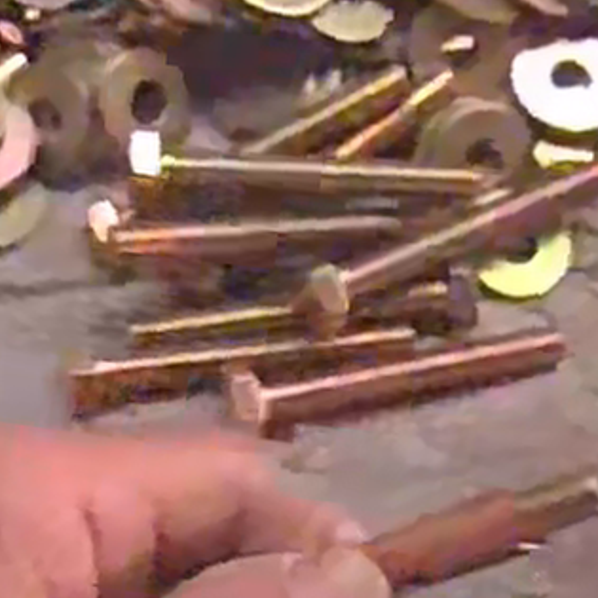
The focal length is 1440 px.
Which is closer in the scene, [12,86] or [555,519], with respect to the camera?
[555,519]

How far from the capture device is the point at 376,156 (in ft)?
0.89

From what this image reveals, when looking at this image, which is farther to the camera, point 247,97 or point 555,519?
point 247,97

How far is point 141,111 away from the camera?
0.27 m

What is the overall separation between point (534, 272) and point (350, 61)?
53 millimetres

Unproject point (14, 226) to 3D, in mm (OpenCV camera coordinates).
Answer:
(-54, -14, 270)

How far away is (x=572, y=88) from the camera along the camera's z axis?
28.5 cm

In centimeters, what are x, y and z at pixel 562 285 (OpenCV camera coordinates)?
(4.9, -0.2, 28.0)

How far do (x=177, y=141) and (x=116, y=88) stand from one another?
0.01 meters

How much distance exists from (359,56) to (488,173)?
1.30 inches

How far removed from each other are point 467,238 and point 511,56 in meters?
0.04

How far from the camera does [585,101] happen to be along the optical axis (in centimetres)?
28.5

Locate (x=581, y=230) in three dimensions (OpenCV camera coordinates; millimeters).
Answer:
(54, -13, 284)

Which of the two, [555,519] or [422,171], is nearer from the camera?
[555,519]

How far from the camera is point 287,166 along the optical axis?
0.27m

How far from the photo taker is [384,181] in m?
0.27

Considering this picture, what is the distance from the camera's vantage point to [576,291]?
279 millimetres

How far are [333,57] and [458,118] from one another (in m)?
0.03

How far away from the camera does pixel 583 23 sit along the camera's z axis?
0.29 m

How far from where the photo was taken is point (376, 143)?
27.3cm

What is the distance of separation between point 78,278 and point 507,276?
0.08 metres
